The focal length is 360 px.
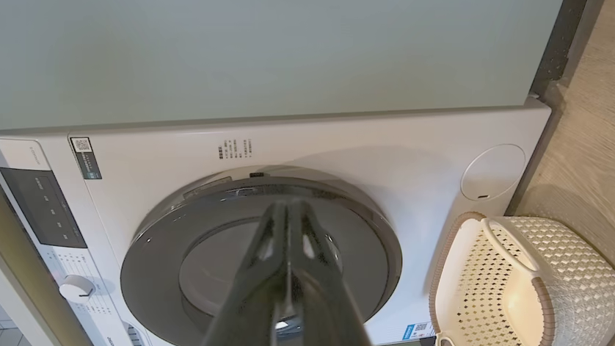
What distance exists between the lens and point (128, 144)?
0.456 meters

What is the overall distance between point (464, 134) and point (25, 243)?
0.718 metres

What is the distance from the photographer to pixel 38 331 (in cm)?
59.1

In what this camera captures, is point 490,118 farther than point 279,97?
Yes

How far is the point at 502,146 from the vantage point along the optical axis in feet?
1.888

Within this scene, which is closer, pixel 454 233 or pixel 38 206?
pixel 38 206

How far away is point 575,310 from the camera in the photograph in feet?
1.448

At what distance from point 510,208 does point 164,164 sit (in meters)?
0.617

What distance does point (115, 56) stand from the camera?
39.5cm

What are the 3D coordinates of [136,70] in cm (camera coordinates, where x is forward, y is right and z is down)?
(40.9, -20.2, -12.0)

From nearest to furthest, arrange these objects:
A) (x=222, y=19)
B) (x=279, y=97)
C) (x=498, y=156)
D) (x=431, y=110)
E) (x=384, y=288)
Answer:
(x=222, y=19) → (x=279, y=97) → (x=431, y=110) → (x=498, y=156) → (x=384, y=288)

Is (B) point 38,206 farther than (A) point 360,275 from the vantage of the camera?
No

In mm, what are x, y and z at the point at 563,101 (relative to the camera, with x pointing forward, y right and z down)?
(568, 401, -111)

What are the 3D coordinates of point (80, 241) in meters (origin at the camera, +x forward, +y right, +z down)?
(0.543, -0.356, 0.107)

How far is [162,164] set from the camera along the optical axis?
48.5 centimetres

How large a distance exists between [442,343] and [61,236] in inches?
26.93

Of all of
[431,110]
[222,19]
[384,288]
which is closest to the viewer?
[222,19]

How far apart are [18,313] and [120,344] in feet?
0.713

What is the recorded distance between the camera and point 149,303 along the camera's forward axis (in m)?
0.610

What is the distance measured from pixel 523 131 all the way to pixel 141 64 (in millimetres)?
559

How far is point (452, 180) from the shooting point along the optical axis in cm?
59.9

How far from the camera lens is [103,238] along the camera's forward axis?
0.544 metres

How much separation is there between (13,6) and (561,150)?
0.758m
